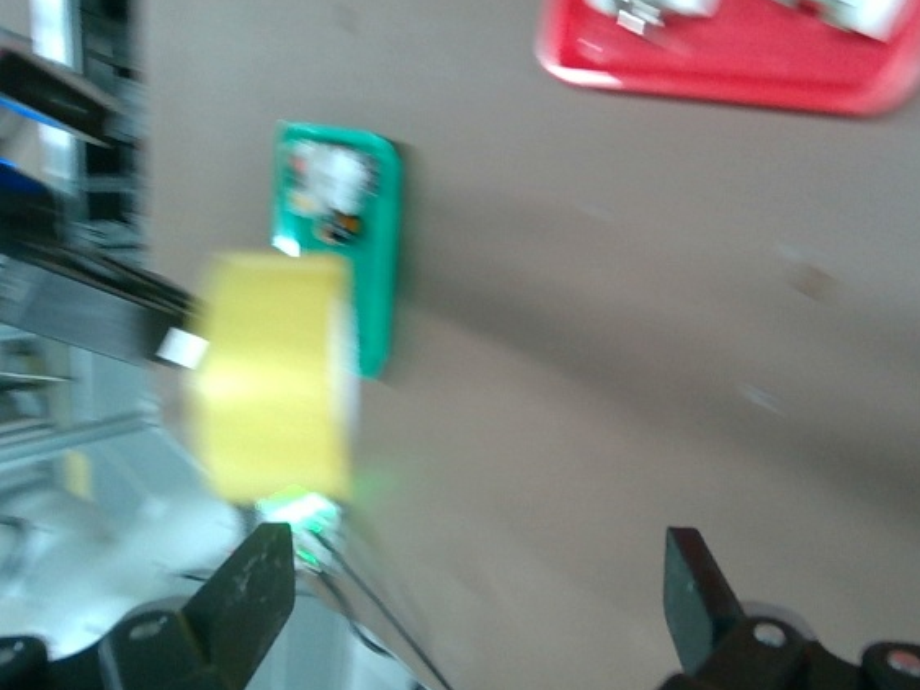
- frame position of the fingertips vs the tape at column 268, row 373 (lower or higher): lower
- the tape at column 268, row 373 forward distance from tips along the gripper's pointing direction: 5 inches
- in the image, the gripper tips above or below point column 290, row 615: above
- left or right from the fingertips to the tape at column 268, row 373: left
